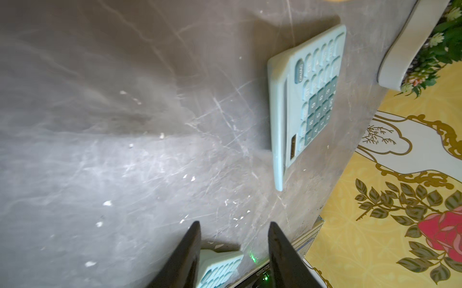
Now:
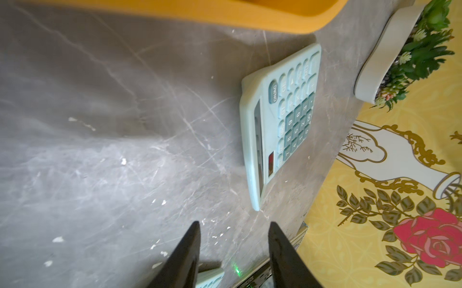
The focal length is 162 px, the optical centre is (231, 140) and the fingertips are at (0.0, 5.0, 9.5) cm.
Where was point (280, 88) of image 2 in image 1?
[306, 68]
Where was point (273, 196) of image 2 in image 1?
[291, 184]
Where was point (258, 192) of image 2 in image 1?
[282, 172]
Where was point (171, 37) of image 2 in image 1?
[206, 16]
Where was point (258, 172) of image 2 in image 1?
[283, 151]
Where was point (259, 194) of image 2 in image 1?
[282, 174]
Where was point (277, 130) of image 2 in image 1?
[300, 112]
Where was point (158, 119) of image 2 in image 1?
[192, 97]
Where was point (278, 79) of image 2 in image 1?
[304, 58]
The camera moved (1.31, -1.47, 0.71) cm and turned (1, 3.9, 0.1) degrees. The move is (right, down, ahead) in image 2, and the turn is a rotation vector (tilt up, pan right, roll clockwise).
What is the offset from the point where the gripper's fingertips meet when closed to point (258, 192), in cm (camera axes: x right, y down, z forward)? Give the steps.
Same point in image 1: (282, 172)
Lens distortion: small, but non-square pixels can throw off triangulation
Depth ≈ 15.1 cm
Right of the camera ≈ 2.5 cm
Down from the camera ≈ 4.6 cm
Offset = (right, down, depth) - fingertips = (2.5, 4.6, 15.1) - (0.0, 5.0, 9.5) = (2.5, -0.4, 5.6) cm
If I closed now, would that point be between the fingertips? no
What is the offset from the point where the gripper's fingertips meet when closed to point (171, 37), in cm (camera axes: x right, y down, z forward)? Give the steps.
Same point in image 1: (206, 16)
Lens distortion: small
With the camera's turn undone = (206, 16) rotated by (-1, -3.9, -0.1) degrees = (195, 19)
Disparity in x = 195 - 171 = 24 px
Pixels from centre = 195 - 231 = -36 px
Depth = (focal length * move right - pixels from centre * move ahead) / disparity = (162 * 1.31 - (-36) * 0.71) / 24 = (212.22 - (-25.56)) / 24 = 237.78 / 24 = 9.9 cm
Right of the camera ≈ -3.7 cm
Down from the camera ≈ -5.9 cm
Offset = (right, down, depth) - fingertips = (-3.7, -5.9, 9.9) - (0.0, 5.0, 9.5) = (-3.7, -10.9, 0.4) cm
If I closed now, would that point be between the fingertips? no
